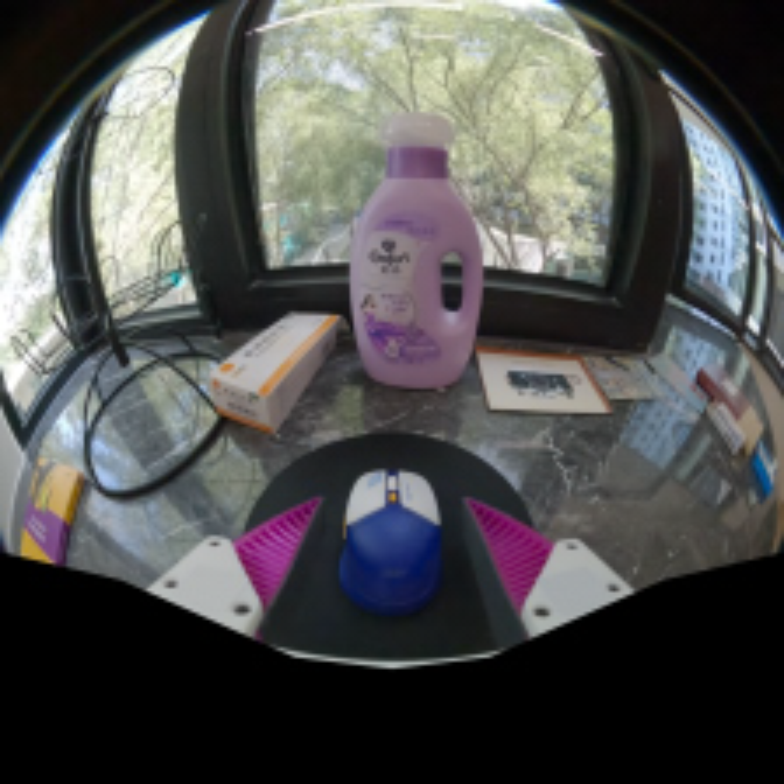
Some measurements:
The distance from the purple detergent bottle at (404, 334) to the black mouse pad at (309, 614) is 24.8 cm.
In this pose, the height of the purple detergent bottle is 25.4 cm.
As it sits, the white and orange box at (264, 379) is 5.5 cm tall.
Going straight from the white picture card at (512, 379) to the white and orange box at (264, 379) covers 26.7 cm.
